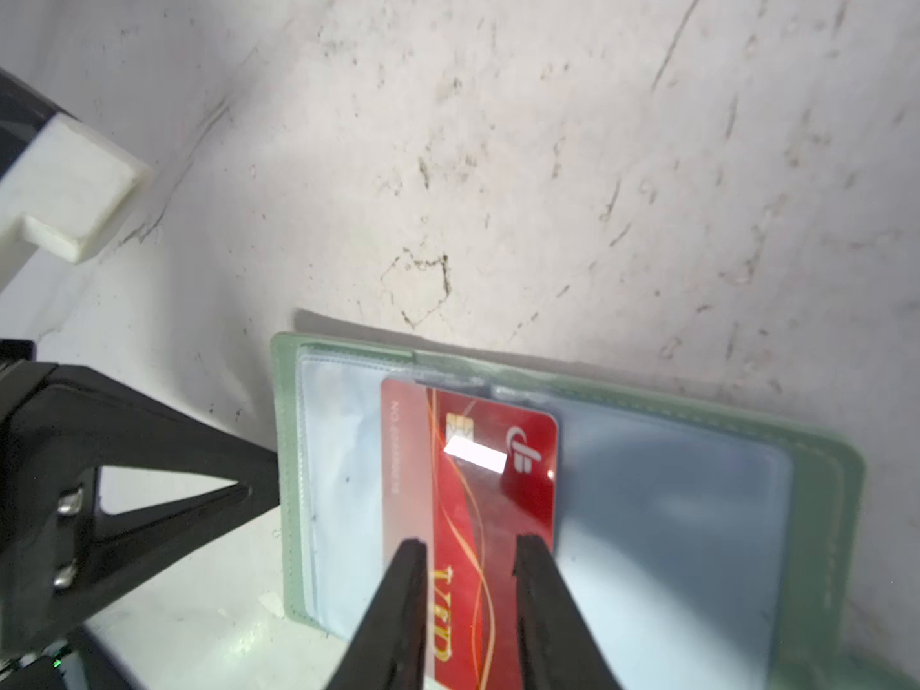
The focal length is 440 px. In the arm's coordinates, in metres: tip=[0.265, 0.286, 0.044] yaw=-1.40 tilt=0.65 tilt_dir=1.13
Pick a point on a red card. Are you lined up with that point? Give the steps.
Red card: pixel (478, 485)
Going straight down, the gripper lands at: (521, 507)
Gap right in the picture: about -0.014 m
Gap up in the picture: about 0.002 m
Picture right, in the arm's axes = (cos(yaw), sin(yaw)) = (cos(-1.40), sin(-1.40)) = (0.170, -0.985)
Picture up, in the arm's axes = (-sin(yaw), cos(yaw)) = (0.985, 0.170)
Move = gap right * picture right + gap up * picture up = -0.014 * (0.170, -0.985) + 0.002 * (0.985, 0.170) = (0.000, 0.014) m
Goal = tip + move = (0.265, 0.286) + (0.000, 0.014) = (0.265, 0.300) m
Distance to move = sqrt(0.000^2 + 0.014^2) = 0.014 m
Lined up (within 0.02 m)? 0.014 < 0.02, so yes
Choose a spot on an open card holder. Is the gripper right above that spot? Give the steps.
Open card holder: pixel (287, 471)
Going straight down, the gripper lands at: (521, 507)
Gap right in the picture: about -0.091 m
Gap up in the picture: about -0.011 m (as if seen from straight overhead; perspective puts the point's pixel above the landing spot)
Picture right, in the arm's axes = (cos(yaw), sin(yaw)) = (cos(-1.40), sin(-1.40)) = (0.170, -0.985)
Picture up, in the arm's axes = (-sin(yaw), cos(yaw)) = (0.985, 0.170)
Move = gap right * picture right + gap up * picture up = -0.091 * (0.170, -0.985) + (-0.011) * (0.985, 0.170) = (-0.026, 0.088) m
Goal = tip + move = (0.265, 0.286) + (-0.026, 0.088) = (0.239, 0.374) m
Distance to move = sqrt((-0.026)^2 + 0.088^2) = 0.092 m
Lined up (within 0.02 m)? 0.092 >= 0.02, so no
